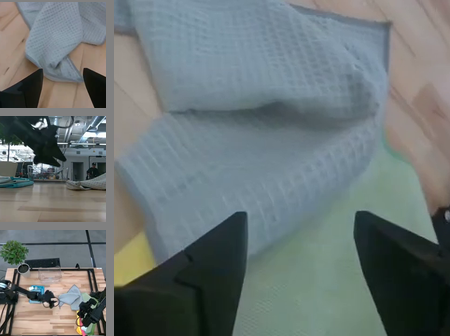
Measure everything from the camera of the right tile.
The arm's lateral step to align the jaws with the grey towel @ (253, 139) is 1 in to the left.
Projected onto the approach axis, the distance from the fingertips to the grey towel @ (253, 139) comes to 5 in.
